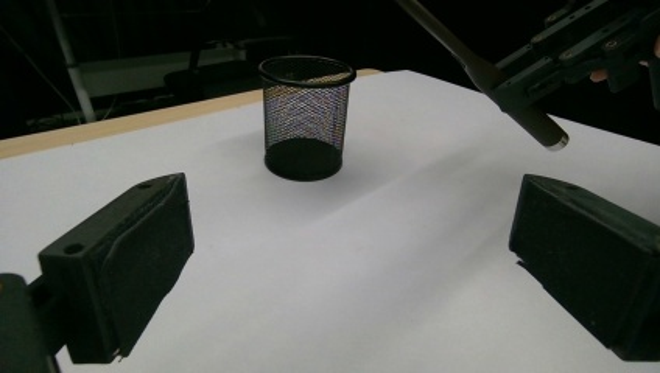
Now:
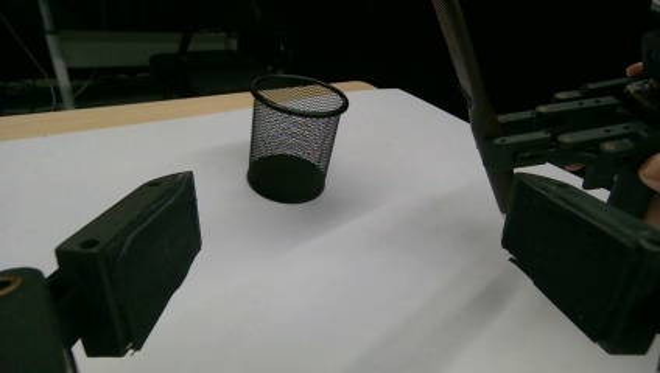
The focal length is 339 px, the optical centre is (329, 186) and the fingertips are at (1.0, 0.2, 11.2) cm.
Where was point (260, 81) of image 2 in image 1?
[266, 63]
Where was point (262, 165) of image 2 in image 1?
[278, 149]
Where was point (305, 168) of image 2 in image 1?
[321, 148]
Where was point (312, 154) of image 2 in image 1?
[325, 131]
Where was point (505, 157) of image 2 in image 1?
[518, 97]
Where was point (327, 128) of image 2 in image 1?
[338, 98]
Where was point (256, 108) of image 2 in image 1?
[265, 91]
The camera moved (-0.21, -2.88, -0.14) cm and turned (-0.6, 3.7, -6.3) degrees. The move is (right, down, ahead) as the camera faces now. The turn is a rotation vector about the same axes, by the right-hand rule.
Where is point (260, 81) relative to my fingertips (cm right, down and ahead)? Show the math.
Same point in image 1: (266, 63)
Lens distortion: small
Corrected for the turn = (266, 63) rotated by (0.6, -3.7, 6.3) degrees = (257, 50)
Shift in y = 50 − 81 = -31 px
Pixels from centre = 50 − 186 = -136 px
Depth = (focal length × move down − pixels from centre × move ahead) / shift = (339 × (-2.88) − (-136) × (-0.14)) / (-31) = (-976.32 − 19.04) / (-31) = -995.36 / (-31) = 32.1 cm
Right of the camera = (x − centre x) × depth / focal length = (260 − 329) × 32.1 / 339 = -6.5 cm
Down from the camera = (y − centre y) × depth / focal length = (81 − 186) × 32.1 / 339 = -9.9 cm
From the fingertips = (right, down, depth) − fingertips = (-6.5, -9.9, 32.1) − (1.0, 0.2, 11.2) = (-7.5, -10.1, 20.9) cm
Would the fingertips close on that exact spot? no
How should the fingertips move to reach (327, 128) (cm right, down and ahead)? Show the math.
Same point in image 1: (338, 98)
Lens distortion: small
Corrected for the turn = (338, 98) rotated by (0.6, -3.7, 6.3) degrees = (326, 95)
Shift in y = 95 − 128 = -33 px
Pixels from centre = 95 − 186 = -91 px
Depth = (focal length × move down − pixels from centre × move ahead) / shift = (339 × (-2.88) − (-91) × (-0.14)) / (-33) = (-976.32 − 12.74) / (-33) = -989.06 / (-33) = 30.0 cm
Right of the camera = (x − centre x) × depth / focal length = (327 − 329) × 30.0 / 339 = -0.2 cm
Down from the camera = (y − centre y) × depth / focal length = (128 − 186) × 30.0 / 339 = -5.1 cm
From the fingertips = (right, down, depth) − fingertips = (-0.2, -5.1, 30.0) − (1.0, 0.2, 11.2) = (-1.2, -5.3, 18.8) cm
Would the fingertips close on that exact spot? no
